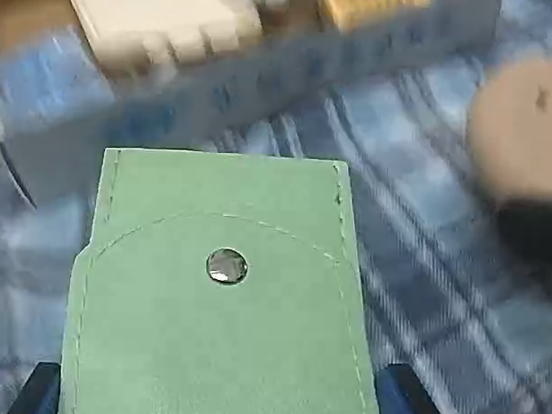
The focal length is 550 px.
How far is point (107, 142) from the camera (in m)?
0.19
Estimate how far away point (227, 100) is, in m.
0.20
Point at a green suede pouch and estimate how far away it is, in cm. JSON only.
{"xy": [206, 398], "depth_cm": 11.4}
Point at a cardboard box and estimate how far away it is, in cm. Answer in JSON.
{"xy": [11, 4], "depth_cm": 30.3}
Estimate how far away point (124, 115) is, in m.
0.19
